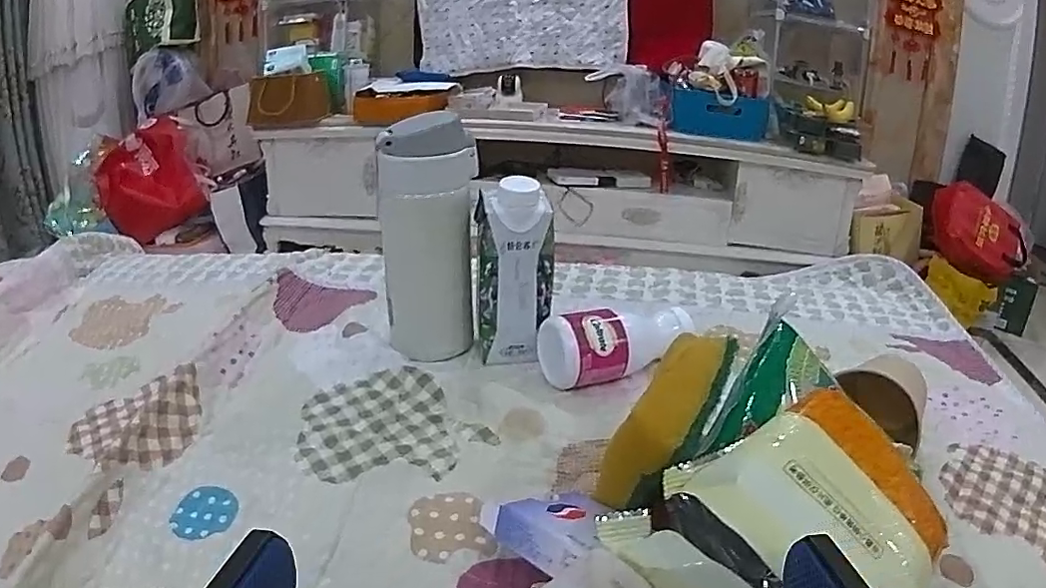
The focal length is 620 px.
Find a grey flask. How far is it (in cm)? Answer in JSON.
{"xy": [423, 232], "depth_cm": 40.2}
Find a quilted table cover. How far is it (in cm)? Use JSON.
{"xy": [148, 422], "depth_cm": 33.1}
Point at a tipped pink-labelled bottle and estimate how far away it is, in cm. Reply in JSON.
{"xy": [610, 344], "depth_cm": 40.9}
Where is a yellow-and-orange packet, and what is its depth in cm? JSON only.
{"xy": [827, 492], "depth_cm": 18.2}
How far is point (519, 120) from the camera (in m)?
1.739
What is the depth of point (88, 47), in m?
1.604
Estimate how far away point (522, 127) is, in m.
1.715
